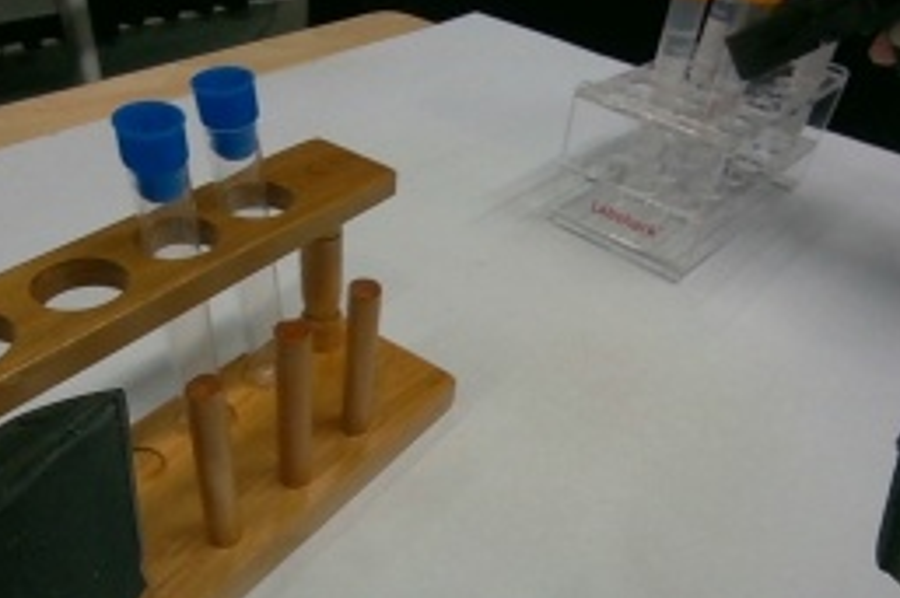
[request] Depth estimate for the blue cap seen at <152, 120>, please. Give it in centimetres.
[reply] 17.6 centimetres or so.
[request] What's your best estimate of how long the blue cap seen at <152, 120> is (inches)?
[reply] That's around 0.9 inches.
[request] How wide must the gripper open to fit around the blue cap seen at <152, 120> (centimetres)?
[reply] My estimate is 1.5 centimetres.
